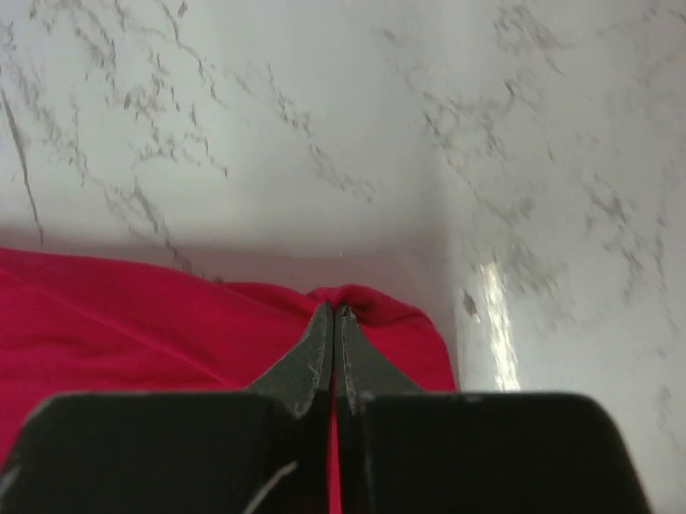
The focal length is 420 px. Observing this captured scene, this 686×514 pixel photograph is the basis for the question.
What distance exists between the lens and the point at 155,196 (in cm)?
22.6

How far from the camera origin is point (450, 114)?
18.7cm

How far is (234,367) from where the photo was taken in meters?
0.220

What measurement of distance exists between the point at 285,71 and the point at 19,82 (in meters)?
0.160

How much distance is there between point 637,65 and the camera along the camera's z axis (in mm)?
168

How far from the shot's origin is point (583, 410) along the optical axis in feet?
0.109

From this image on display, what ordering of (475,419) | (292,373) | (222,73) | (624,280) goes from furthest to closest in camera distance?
1. (222,73)
2. (624,280)
3. (292,373)
4. (475,419)

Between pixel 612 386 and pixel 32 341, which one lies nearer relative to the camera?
pixel 612 386

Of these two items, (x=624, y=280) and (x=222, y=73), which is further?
(x=222, y=73)

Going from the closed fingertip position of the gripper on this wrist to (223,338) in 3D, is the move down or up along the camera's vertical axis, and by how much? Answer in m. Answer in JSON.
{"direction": "down", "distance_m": 0.021}

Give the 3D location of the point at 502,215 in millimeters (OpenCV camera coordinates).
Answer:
(72, -19, 188)

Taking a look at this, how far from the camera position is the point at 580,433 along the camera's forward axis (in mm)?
32

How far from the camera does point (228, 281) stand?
0.223 metres

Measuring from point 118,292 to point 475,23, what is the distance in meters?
0.221

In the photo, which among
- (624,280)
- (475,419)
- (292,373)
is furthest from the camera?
(624,280)

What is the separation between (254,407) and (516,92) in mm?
187

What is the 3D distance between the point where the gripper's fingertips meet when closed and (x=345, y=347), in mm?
45

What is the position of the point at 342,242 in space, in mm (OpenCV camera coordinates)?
(1, -8, 206)

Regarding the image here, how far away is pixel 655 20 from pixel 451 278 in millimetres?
131

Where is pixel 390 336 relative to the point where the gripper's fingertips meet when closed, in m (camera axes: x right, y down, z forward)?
(0.025, 0.016, 0.047)

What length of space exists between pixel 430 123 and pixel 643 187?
0.306 ft

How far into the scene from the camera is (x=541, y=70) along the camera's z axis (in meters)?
0.176

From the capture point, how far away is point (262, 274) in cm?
21.8

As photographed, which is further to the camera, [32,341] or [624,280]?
[32,341]

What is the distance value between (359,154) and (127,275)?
5.52 inches

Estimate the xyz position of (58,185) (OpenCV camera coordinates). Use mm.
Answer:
(-163, -42, 240)

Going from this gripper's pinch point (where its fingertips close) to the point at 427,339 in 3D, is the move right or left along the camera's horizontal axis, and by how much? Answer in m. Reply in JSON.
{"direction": "right", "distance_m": 0.042}
